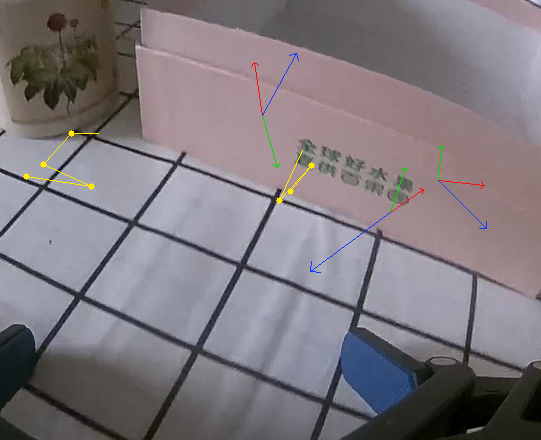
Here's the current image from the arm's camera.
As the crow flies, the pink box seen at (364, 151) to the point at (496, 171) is 5 cm.
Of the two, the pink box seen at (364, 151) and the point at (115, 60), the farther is the point at (115, 60).
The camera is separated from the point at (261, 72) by 17 cm.
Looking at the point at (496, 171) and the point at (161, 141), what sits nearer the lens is the point at (496, 171).
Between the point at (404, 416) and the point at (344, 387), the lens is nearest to the point at (404, 416).
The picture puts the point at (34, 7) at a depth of 17 cm.
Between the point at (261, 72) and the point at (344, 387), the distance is 12 cm.
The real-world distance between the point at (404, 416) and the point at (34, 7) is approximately 20 cm.
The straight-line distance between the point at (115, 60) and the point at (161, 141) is 5 cm.
